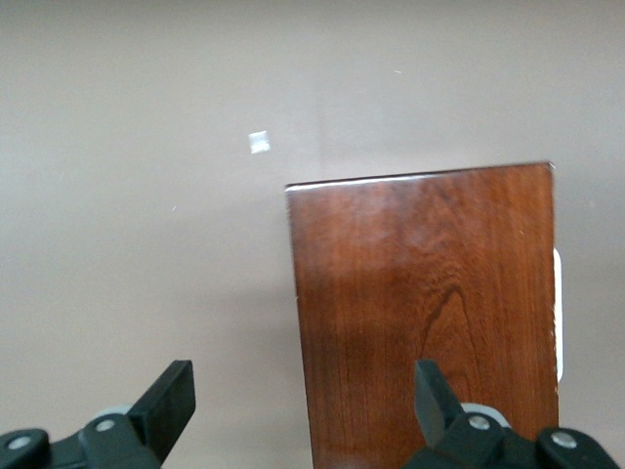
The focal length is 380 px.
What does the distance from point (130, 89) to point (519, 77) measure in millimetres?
575

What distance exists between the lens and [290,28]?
1.803 ft

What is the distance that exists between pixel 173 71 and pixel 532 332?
579mm

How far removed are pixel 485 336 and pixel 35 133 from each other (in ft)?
2.246

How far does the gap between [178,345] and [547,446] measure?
1.947ft

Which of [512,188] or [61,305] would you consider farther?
[61,305]

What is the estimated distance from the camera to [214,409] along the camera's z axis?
0.614m

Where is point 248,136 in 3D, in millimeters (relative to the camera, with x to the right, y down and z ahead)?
(-101, -154, 567)

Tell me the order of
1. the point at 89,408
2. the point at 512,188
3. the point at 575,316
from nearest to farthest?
the point at 512,188 → the point at 575,316 → the point at 89,408

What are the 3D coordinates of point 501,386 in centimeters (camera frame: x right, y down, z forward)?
(18.8, 15.0, 38.0)

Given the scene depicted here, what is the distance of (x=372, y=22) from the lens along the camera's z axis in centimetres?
54.5

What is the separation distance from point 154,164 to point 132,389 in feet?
1.200

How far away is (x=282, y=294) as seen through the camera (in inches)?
23.26

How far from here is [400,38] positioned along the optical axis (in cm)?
54.6

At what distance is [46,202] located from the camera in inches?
23.14

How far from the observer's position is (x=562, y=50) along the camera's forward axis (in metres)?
0.540

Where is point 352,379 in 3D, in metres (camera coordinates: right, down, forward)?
(0.037, 0.143, 0.384)

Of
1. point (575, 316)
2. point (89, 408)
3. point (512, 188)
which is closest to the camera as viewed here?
point (512, 188)

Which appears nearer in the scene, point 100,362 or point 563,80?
point 563,80

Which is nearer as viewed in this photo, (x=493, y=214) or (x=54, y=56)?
(x=493, y=214)

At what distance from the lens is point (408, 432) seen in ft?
1.277

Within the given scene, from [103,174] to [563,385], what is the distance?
791 mm

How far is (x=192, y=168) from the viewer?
575 mm
